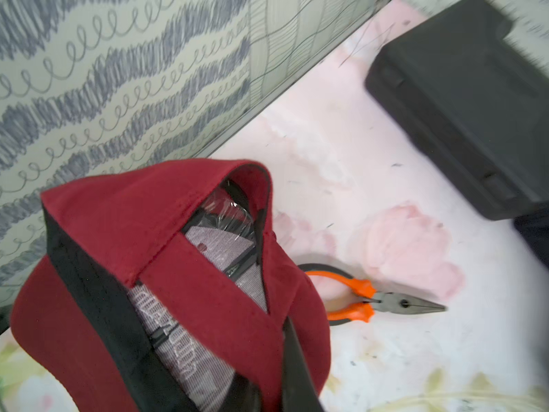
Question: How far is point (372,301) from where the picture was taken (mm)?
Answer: In camera coordinates, point (372,301) has a depth of 242 millimetres.

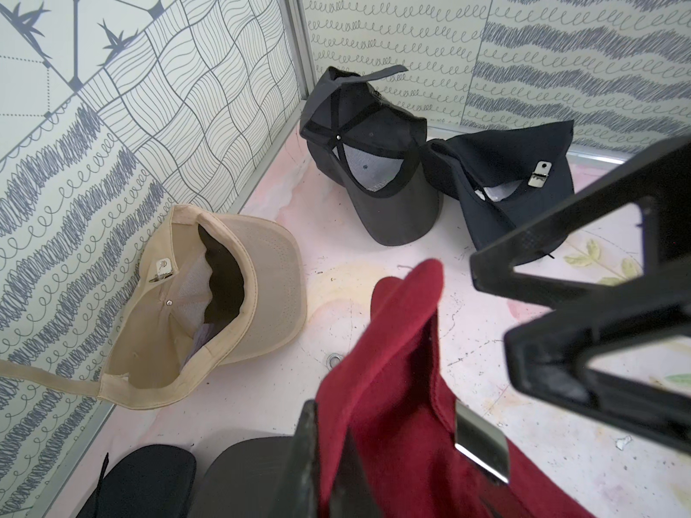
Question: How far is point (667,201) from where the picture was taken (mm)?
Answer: In camera coordinates, point (667,201) has a depth of 103 millimetres.

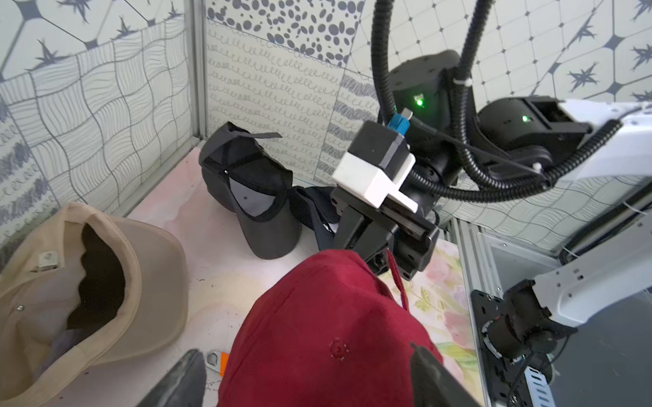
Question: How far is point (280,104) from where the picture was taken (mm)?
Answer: In camera coordinates, point (280,104) has a depth of 686 millimetres.

